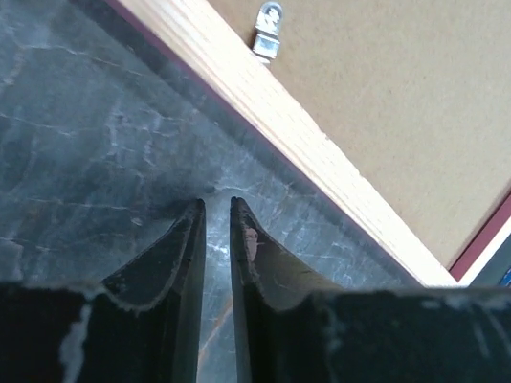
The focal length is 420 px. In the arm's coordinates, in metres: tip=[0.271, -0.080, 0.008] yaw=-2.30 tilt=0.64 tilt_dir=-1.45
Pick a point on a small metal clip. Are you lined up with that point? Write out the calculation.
Small metal clip: at (269, 18)
Spot straight below the gripper: (210, 200)
Gap right in the picture ≈ 0.016 m
Gap up in the picture ≈ 0.064 m
Picture right, in the arm's axes = (cos(yaw), sin(yaw)) = (cos(-2.30), sin(-2.30)) = (-0.666, -0.746)
Picture up, in the arm's axes = (-sin(yaw), cos(yaw)) = (0.746, -0.666)
Move = gap right · picture right + gap up · picture up = 0.016 · (-0.666, -0.746) + 0.064 · (0.746, -0.666) = (0.037, -0.055) m
Goal = tip + move = (0.271, -0.080) + (0.037, -0.055) = (0.308, -0.135) m
Length of the move = √(0.037² + (-0.055)²) = 0.066 m
Lined up (within 0.02 m)? 0.066 ≥ 0.02, so no
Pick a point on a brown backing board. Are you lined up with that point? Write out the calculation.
Brown backing board: at (452, 23)
Spot straight below the gripper: (210, 200)
Gap right in the picture ≈ 0.106 m
Gap up in the picture ≈ 0.057 m
Picture right, in the arm's axes = (cos(yaw), sin(yaw)) = (cos(-2.30), sin(-2.30)) = (-0.666, -0.746)
Picture up, in the arm's axes = (-sin(yaw), cos(yaw)) = (0.746, -0.666)
Move = gap right · picture right + gap up · picture up = 0.106 · (-0.666, -0.746) + 0.057 · (0.746, -0.666) = (-0.028, -0.117) m
Goal = tip + move = (0.271, -0.080) + (-0.028, -0.117) = (0.243, -0.197) m
Length of the move = √((-0.028)² + (-0.117)²) = 0.120 m
Lined up (within 0.02 m)? 0.120 ≥ 0.02, so no
